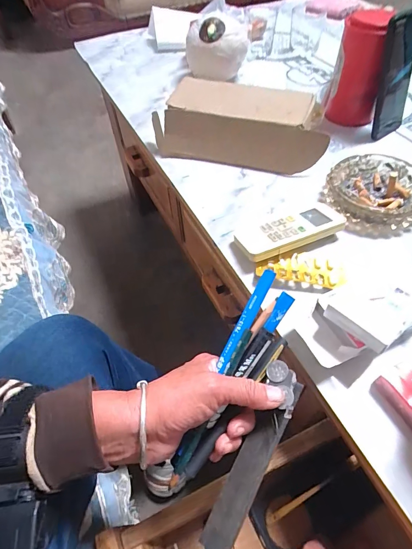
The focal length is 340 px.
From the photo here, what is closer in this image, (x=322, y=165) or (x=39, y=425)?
(x=39, y=425)

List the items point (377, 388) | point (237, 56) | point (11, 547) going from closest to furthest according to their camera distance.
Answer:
point (11, 547) → point (377, 388) → point (237, 56)

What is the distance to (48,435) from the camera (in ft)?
0.82

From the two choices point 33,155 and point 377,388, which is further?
point 33,155

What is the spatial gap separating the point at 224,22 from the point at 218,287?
534 millimetres

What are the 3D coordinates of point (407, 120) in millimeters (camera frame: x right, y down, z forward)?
(361, -275, 607)

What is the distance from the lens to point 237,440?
28.2 centimetres

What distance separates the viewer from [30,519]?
0.753 feet

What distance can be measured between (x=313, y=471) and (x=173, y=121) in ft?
1.75

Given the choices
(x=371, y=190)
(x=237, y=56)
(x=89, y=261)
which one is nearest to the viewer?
(x=371, y=190)

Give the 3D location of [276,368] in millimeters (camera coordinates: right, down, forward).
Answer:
(61, 81, 293)

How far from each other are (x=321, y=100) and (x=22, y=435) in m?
0.63

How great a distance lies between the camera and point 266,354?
309 mm

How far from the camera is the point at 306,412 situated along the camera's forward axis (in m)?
0.41

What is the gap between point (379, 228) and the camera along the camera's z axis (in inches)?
17.03

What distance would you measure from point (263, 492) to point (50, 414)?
308 millimetres

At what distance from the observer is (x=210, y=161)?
52.8 centimetres

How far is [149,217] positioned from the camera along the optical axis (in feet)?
3.73

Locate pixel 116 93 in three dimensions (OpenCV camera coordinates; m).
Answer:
(-0.189, -0.383, 0.716)

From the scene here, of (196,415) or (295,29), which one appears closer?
(196,415)

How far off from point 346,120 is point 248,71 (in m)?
0.30

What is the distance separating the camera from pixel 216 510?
0.890ft

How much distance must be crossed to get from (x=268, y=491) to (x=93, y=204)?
1065mm
